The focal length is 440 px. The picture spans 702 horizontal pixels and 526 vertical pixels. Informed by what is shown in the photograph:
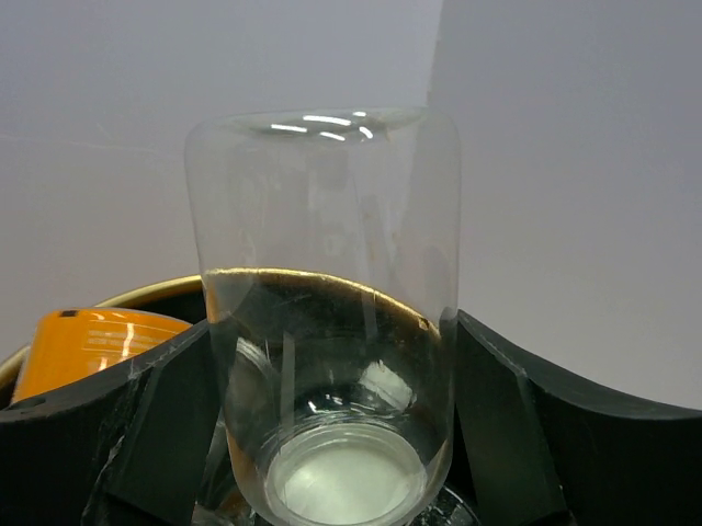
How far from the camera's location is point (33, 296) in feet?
1.148

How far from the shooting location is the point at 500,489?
0.322 feet

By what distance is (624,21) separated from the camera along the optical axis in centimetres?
36.2

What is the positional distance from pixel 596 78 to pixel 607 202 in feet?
0.369

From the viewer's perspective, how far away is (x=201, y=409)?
120 mm

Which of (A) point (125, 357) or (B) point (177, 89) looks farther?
(B) point (177, 89)

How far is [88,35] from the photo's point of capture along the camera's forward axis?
300mm

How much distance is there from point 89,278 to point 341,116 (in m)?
0.281

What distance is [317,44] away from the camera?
1.329 ft

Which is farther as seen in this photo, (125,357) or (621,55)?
(621,55)

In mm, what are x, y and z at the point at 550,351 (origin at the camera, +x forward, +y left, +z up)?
(475, -217, -94)

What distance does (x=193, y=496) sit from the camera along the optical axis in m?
0.115

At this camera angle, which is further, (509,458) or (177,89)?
(177,89)

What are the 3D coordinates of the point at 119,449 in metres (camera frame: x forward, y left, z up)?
(0.079, 0.043, -0.034)

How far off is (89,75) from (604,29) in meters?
0.422

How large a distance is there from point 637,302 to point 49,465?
17.86 inches

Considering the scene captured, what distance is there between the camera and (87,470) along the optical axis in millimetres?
70
